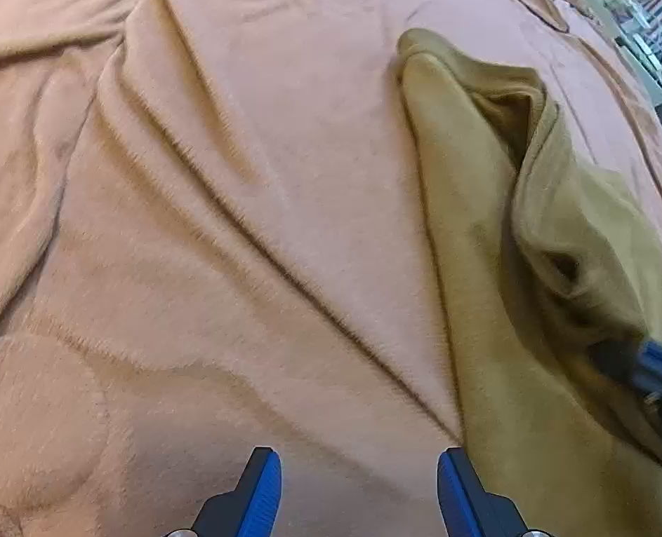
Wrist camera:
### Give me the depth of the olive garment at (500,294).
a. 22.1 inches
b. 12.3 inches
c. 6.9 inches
c

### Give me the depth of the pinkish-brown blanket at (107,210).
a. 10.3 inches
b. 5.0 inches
b

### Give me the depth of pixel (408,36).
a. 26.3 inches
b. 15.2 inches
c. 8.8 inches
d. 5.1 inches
c

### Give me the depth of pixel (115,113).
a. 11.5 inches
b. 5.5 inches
b

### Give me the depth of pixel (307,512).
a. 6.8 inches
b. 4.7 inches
b

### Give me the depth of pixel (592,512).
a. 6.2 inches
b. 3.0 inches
a

